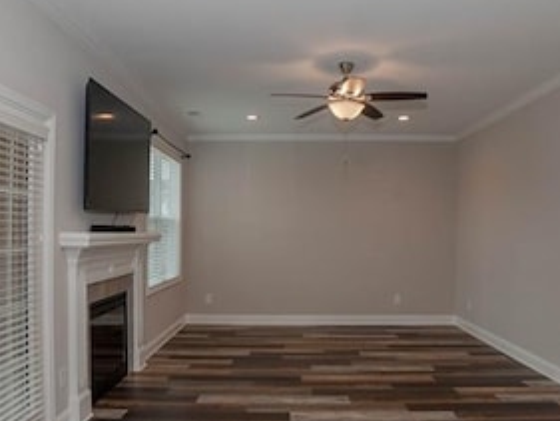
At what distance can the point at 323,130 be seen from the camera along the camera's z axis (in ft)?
23.1

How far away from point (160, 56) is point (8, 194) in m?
1.86

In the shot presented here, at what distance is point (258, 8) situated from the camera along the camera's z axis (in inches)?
125

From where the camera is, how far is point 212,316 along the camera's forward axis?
7.30 metres

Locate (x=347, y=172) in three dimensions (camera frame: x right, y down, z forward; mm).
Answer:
(991, -532, 7441)

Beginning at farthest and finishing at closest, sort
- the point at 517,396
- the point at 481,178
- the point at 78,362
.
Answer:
the point at 481,178
the point at 517,396
the point at 78,362

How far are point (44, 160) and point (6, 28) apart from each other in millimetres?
757

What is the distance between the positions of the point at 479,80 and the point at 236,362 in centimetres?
367

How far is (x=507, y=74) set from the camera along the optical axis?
4.63 metres

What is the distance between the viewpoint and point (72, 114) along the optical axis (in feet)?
11.4

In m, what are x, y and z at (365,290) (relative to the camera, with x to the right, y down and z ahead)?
(1.26, 1.20, 7.38)

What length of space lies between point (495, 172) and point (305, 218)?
2609mm

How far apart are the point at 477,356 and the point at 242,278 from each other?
335 cm

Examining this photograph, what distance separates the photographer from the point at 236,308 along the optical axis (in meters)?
7.31

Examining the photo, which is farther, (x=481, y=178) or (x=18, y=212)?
(x=481, y=178)

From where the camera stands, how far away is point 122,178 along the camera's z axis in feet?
13.3

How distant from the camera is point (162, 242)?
20.8 feet

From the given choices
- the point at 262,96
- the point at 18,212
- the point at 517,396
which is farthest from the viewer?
the point at 262,96

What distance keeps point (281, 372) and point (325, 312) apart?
101 inches

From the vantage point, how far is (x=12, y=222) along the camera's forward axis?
2.73 m

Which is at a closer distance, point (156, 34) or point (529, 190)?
point (156, 34)

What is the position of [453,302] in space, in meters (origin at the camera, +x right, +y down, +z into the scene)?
(2.55, 1.37, 7.37)

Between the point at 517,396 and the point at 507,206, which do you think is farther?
the point at 507,206
